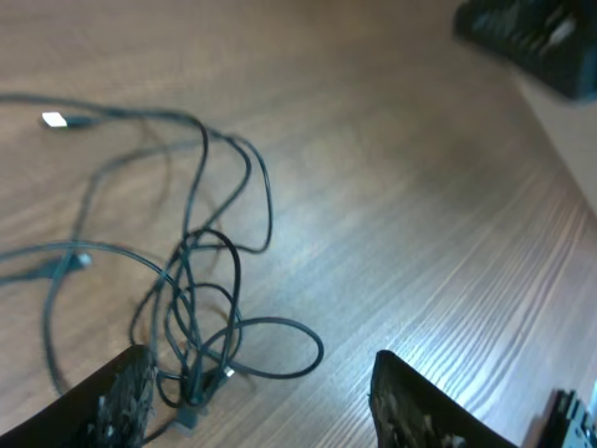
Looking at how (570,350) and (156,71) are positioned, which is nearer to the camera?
(156,71)

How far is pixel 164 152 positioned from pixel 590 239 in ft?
2.51

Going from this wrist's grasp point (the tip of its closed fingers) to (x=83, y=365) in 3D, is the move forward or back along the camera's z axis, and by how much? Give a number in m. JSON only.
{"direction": "forward", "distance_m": 0.165}

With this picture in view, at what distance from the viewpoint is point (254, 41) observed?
439mm

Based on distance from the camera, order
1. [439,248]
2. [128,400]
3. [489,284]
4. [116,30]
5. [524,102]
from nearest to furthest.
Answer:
[128,400]
[116,30]
[439,248]
[489,284]
[524,102]

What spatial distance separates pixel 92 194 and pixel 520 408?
0.54 meters

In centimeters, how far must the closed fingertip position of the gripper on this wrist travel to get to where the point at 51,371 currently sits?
22.5

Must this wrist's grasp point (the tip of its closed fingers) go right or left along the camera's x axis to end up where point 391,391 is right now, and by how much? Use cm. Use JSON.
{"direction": "right", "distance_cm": 2.7}

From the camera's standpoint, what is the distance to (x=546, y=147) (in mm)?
775

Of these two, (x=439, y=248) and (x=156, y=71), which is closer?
(x=156, y=71)

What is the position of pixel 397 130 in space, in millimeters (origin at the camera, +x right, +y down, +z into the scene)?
(127, -122, 534)

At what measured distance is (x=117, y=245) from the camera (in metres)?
0.29

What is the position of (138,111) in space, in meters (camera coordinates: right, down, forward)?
(-0.138, -0.097, 0.337)

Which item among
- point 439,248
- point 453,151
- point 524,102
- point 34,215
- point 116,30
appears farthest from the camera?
point 524,102

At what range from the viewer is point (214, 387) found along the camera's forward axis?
304 millimetres

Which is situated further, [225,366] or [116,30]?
[116,30]

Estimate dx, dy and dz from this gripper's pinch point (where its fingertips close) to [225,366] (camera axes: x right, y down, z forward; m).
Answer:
(-0.049, 0.078, 0.219)

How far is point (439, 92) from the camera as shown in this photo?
2.040ft

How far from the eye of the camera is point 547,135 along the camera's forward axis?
0.80 metres

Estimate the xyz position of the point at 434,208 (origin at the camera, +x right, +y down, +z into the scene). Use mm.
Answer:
(172, -20, 527)

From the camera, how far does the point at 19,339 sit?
9.58 inches

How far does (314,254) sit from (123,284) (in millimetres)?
180

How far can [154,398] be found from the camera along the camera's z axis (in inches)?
10.96

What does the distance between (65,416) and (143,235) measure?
0.871ft

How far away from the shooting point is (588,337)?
650mm

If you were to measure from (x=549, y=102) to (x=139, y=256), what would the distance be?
78.9cm
